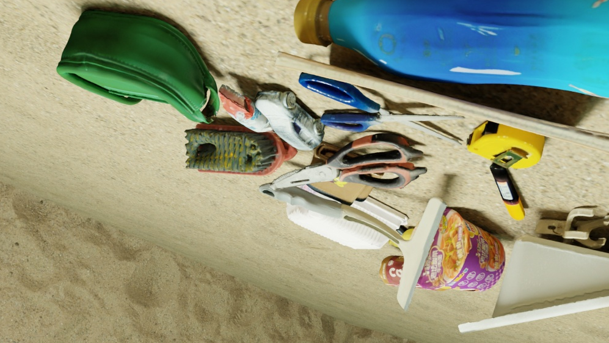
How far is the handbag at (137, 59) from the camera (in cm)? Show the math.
Opposite edges: (58, 62), (219, 103)
Real size parallel to the image plane ≈ 16.1 cm
Size in the image = √((219 − 58)² + (103 − 62)²) = 166 px
Focal length ≈ 560 px
Depth = focal length × real size ÷ size in the image = 560 × 16.1 ÷ 166 = 54.3 cm
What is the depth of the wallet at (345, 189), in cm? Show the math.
Opposite edges: (318, 146), (364, 200)
Real size parallel to the image plane ≈ 9.1 cm
Size in the image = √((364 − 318)² + (200 − 146)²) = 71 px
Depth = focal length × real size ÷ size in the image = 560 × 9.1 ÷ 71 = 71.8 cm
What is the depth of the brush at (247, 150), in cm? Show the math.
Opposite edges: (185, 145), (297, 152)
Real size parallel to the image plane ≈ 14.0 cm
Size in the image = √((297 − 185)² + (152 − 145)²) = 112 px
Depth = focal length × real size ÷ size in the image = 560 × 14.0 ÷ 112 = 70.0 cm
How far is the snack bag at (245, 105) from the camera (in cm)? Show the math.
Opposite edges: (219, 88), (271, 131)
Real size parallel to the image plane ≈ 7.3 cm
Size in the image = √((271 − 219)² + (131 − 88)²) = 67 px
Depth = focal length × real size ÷ size in the image = 560 × 7.3 ÷ 67 = 61.0 cm
